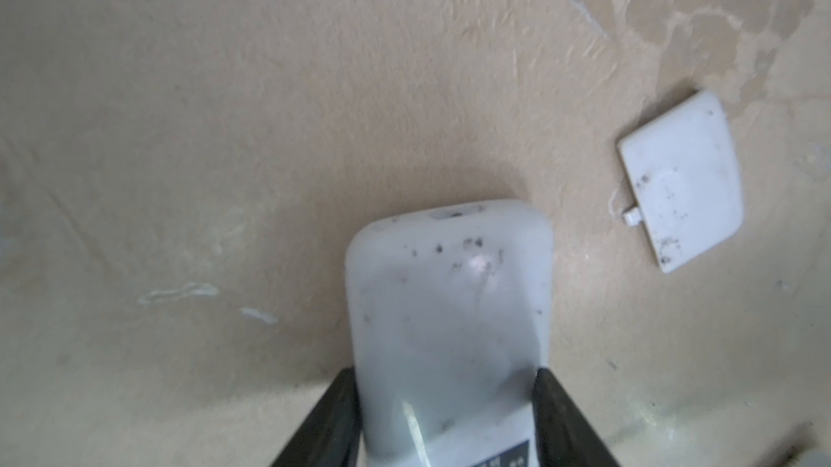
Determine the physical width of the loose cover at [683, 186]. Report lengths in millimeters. 36 millimeters
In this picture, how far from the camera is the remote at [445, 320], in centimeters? 8.2 centimeters
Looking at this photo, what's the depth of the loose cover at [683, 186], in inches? 4.2 inches
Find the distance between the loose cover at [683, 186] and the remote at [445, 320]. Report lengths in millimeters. 84 millimeters
